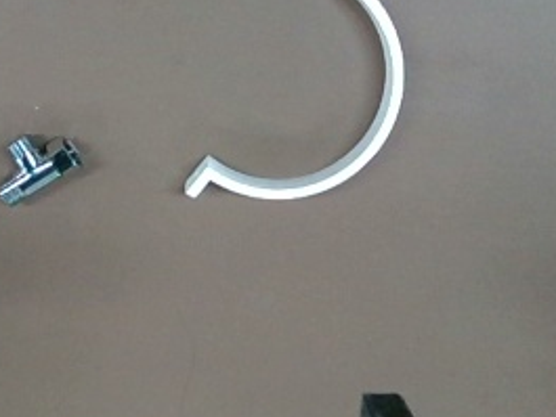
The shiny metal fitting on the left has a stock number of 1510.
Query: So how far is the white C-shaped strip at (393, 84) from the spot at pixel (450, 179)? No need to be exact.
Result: 80 mm
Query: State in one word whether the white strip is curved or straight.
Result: Curved
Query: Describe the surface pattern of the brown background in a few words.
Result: plain, no bold pattern
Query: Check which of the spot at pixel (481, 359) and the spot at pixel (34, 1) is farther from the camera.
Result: The spot at pixel (481, 359)
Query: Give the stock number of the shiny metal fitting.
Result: 1510
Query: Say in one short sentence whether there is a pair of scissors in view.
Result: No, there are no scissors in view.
